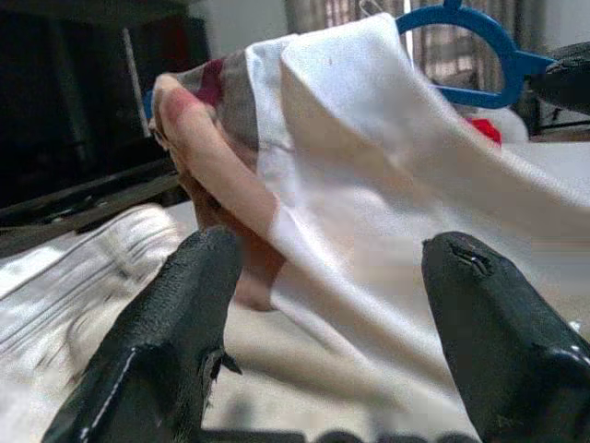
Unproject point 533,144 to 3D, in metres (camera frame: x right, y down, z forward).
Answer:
(0.607, -0.182, 0.943)

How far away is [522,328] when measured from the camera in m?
0.06

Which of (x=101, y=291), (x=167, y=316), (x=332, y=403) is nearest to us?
(x=167, y=316)

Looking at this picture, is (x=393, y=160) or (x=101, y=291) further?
(x=101, y=291)

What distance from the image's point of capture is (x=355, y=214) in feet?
0.61

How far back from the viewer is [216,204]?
19.7 cm

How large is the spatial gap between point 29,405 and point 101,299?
97 mm

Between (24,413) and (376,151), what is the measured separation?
0.21 metres

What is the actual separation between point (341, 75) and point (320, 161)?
42 millimetres

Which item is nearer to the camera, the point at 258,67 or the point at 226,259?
the point at 226,259

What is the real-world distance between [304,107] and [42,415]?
0.20m

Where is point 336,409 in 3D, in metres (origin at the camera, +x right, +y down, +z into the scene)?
(0.019, 0.088, 0.170)

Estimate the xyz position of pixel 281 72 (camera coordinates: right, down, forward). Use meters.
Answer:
(-0.006, -0.072, 0.189)

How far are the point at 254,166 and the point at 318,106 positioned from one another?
0.145 feet

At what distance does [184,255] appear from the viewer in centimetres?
7.9

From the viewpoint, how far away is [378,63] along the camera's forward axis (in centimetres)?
17.1

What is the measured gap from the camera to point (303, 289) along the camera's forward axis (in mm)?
185

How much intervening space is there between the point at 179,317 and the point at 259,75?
0.16 m

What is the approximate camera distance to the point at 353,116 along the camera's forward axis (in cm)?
17.8

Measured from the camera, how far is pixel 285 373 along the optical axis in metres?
0.19

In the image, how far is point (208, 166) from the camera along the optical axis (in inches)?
7.49

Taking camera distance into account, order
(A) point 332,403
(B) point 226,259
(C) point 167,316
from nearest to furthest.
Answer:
(C) point 167,316
(B) point 226,259
(A) point 332,403

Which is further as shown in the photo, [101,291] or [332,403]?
[101,291]
